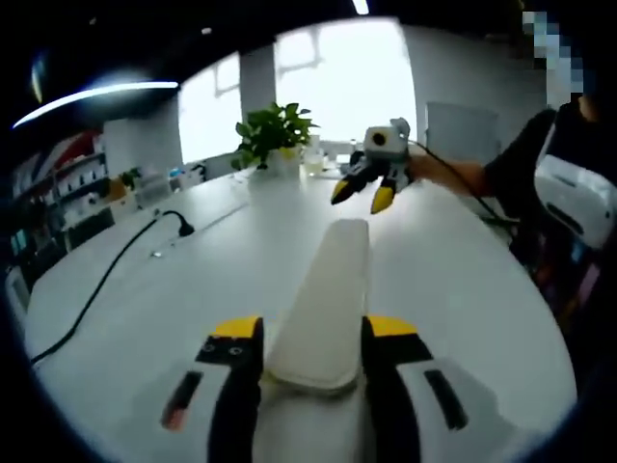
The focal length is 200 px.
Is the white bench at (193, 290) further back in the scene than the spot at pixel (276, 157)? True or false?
False.
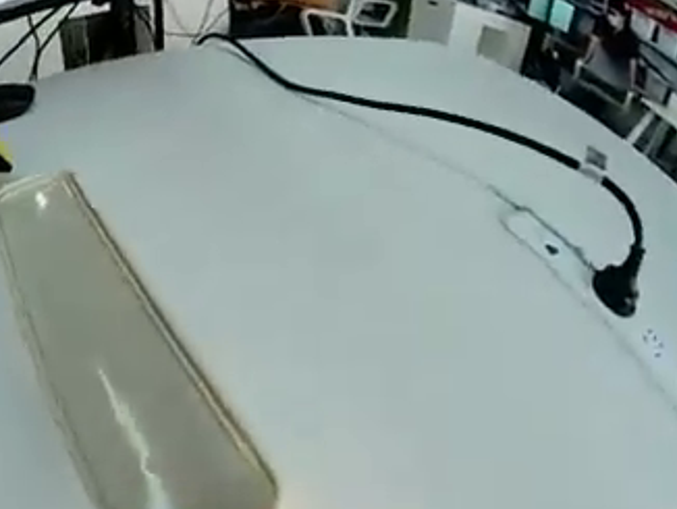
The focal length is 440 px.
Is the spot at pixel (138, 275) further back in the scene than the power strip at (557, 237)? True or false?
False.
